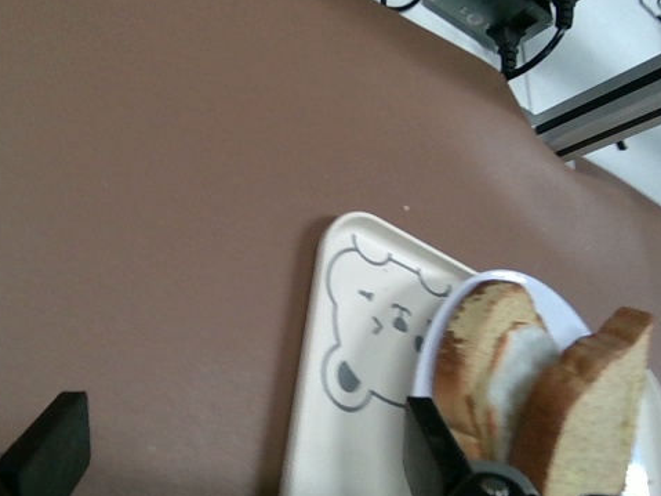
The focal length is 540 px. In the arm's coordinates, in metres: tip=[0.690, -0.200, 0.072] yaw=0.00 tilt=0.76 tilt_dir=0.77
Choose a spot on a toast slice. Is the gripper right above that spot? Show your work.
Toast slice: pixel (576, 431)
Going straight down, the gripper lands at: (154, 435)
Offset right in the image ≈ 0.173 m
Offset up in the image ≈ 0.000 m
Image right, in the arm's axes = (cos(yaw), sin(yaw)) = (cos(0.00), sin(0.00)) = (1.000, 0.000)
Image up, in the arm's axes = (-sin(yaw), cos(yaw)) = (0.000, 1.000)
Move = offset right × image right + offset up × image up = 0.173 × (1.000, 0.000) + 0.000 × (0.000, 1.000) = (0.173, 0.000) m
New position = tip + move = (0.690, -0.200) + (0.173, 0.000) = (0.863, -0.200) m
Distance to move = √(0.173² + 0.000²) = 0.173 m
Lined up (within 0.02 m)? 0.173 ≥ 0.02, so no
